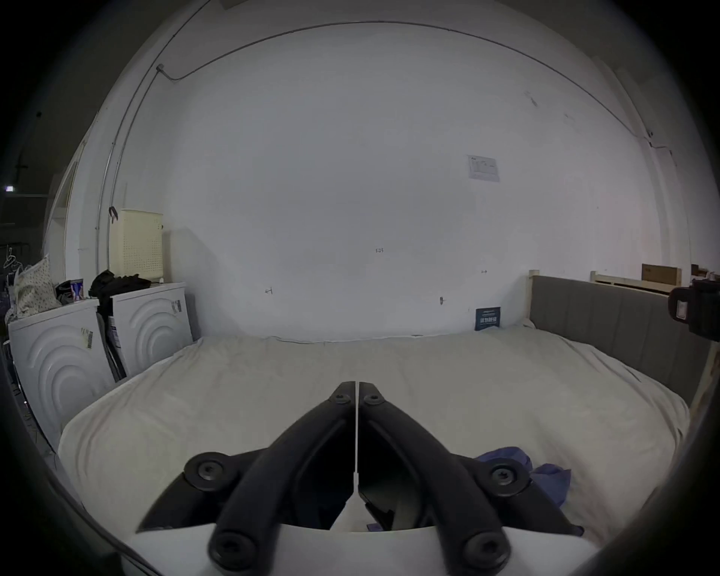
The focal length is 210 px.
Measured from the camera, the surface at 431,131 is 100 cm away.
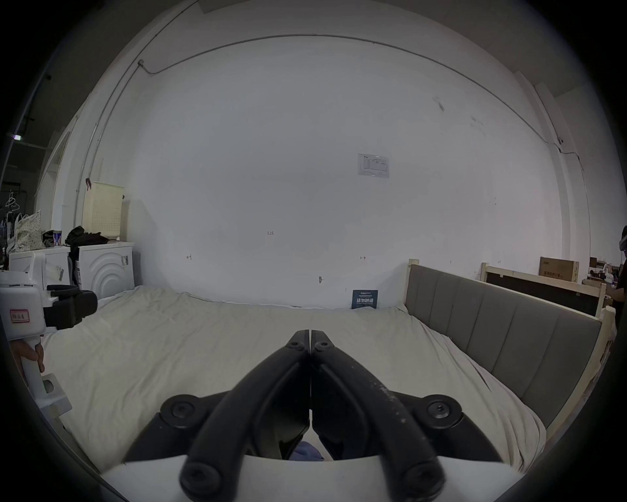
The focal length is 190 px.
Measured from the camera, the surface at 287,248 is 118 cm away.
